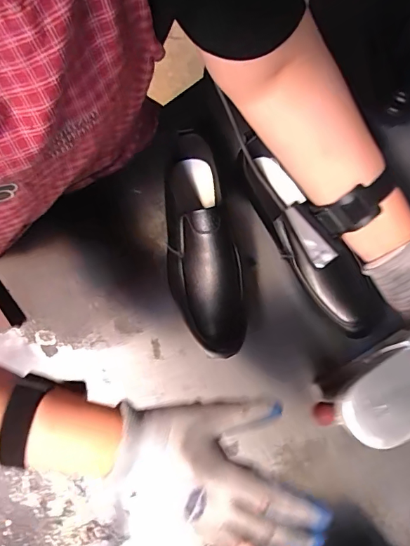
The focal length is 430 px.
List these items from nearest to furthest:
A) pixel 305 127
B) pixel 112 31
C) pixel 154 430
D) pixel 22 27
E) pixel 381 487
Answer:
1. pixel 22 27
2. pixel 112 31
3. pixel 154 430
4. pixel 305 127
5. pixel 381 487

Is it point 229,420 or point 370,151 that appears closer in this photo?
point 229,420

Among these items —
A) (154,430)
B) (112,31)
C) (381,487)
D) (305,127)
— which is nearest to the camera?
(112,31)

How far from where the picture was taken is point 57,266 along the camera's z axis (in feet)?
1.956

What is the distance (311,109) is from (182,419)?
28.6 cm

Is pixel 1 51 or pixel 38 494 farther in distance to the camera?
pixel 38 494

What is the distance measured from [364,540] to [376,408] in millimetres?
232

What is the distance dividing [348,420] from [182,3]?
409mm

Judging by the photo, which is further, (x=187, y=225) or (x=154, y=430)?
(x=187, y=225)

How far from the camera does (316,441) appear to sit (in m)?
0.541

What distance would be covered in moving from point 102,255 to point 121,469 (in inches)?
13.76

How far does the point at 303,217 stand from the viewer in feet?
1.404

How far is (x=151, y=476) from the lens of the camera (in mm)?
533

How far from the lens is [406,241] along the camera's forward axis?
1.342 feet

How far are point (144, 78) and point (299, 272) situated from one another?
0.298m

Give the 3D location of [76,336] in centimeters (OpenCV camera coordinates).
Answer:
(-17.2, 8.5, 57.7)

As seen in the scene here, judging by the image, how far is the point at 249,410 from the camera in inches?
13.52

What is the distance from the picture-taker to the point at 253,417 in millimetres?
342

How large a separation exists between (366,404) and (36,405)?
0.915ft

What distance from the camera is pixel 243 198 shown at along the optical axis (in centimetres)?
61.0

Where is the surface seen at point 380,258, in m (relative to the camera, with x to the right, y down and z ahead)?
(0.174, -0.014, 0.425)

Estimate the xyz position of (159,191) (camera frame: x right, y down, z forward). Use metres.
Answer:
(-0.065, -0.118, 0.617)

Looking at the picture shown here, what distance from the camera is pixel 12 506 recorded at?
0.538 meters
